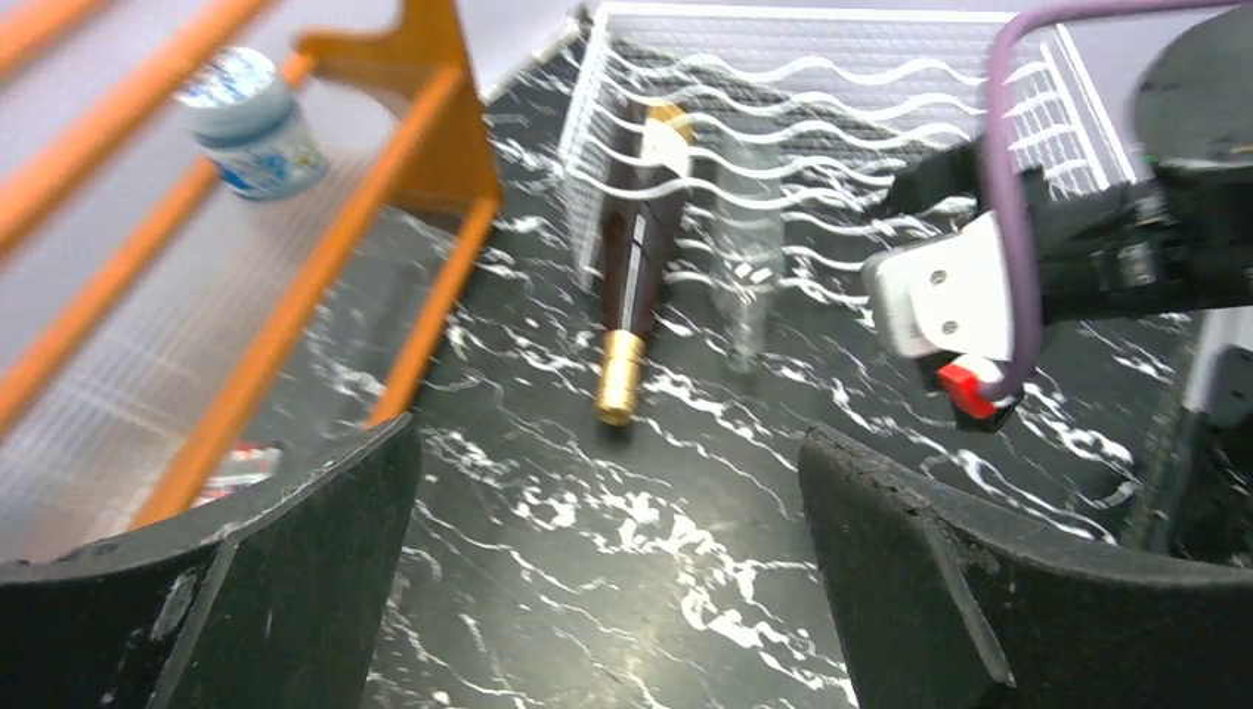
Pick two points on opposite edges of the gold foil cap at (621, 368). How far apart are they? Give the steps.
True size ≈ 6.8 cm
Endpoints: (612, 424), (627, 332)
Size in the image = √((627 − 612)² + (424 − 332)²) = 93 px
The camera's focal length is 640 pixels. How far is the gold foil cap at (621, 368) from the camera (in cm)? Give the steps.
Depth = focal length × true size / size in the image = 640 × 6.8 / 93 = 46.8 cm
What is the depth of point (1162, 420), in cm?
46.0
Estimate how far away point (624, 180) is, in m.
0.527
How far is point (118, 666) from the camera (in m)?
0.062
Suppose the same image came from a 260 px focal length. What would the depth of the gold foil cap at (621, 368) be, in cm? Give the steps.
Depth = focal length × true size / size in the image = 260 × 6.8 / 93 = 19.0 cm
